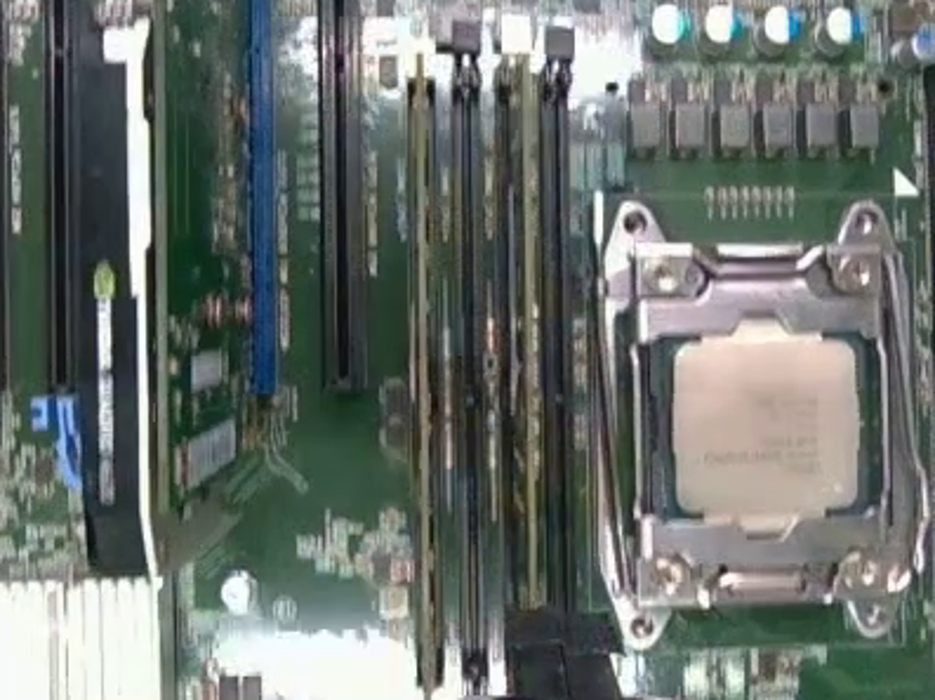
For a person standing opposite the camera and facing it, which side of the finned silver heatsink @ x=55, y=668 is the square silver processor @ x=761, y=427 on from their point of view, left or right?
Left
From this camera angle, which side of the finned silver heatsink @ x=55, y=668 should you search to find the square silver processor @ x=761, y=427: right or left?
Right
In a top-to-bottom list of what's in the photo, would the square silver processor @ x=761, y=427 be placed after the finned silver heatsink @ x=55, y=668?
No
